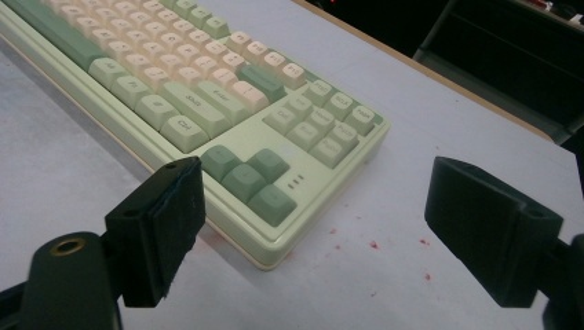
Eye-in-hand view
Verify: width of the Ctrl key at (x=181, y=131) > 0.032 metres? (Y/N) N
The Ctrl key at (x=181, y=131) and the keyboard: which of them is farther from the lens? keyboard
